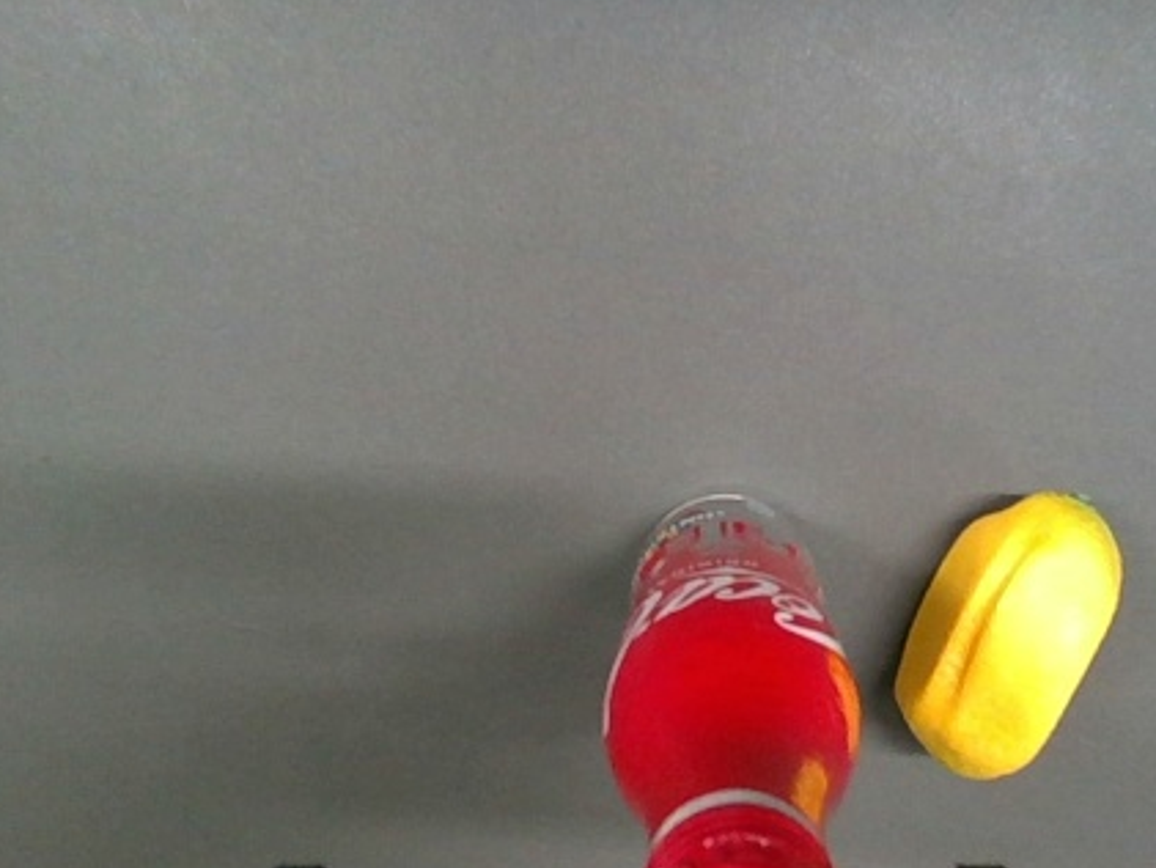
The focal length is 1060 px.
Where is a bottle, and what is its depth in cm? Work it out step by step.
Position in the image: (729, 701)
Endpoints: (613, 764), (852, 764)
Apparent size = 852 - 613 = 239 px
Actual size ~ 4.2 cm
Depth = focal length * actual size / apparent size = 1060 * 4.2 / 239 = 18.6 cm
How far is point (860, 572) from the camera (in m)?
0.31
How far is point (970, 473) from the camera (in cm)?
30.6
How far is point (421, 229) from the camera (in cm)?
29.2
